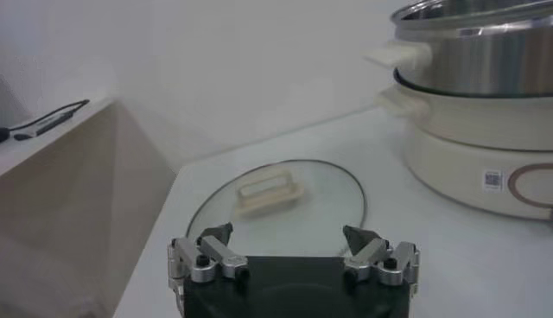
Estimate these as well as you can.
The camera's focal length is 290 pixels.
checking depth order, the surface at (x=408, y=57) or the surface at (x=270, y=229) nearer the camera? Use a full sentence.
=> Of the surface at (x=408, y=57) and the surface at (x=270, y=229), the lower depth value goes to the surface at (x=408, y=57).
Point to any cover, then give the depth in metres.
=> (x=329, y=203), 0.424 m
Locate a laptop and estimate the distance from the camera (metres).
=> I can't answer that: there isn't a laptop in the photo.
